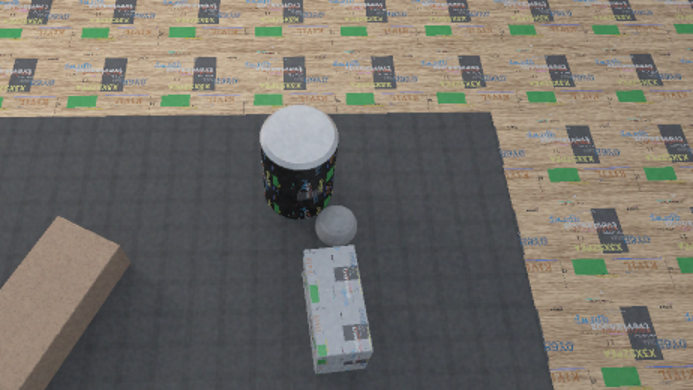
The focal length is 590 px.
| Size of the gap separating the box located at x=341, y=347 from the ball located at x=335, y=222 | 20 mm |
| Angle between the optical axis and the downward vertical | 30 deg |
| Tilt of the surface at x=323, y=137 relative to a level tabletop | 0 deg |
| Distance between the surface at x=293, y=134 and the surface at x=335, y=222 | 99 mm |
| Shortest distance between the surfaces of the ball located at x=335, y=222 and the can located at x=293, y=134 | 7 mm |
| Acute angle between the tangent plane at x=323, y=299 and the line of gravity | 90 deg |
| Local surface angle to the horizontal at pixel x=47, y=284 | 0 deg |
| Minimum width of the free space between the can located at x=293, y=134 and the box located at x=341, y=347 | 61 mm |
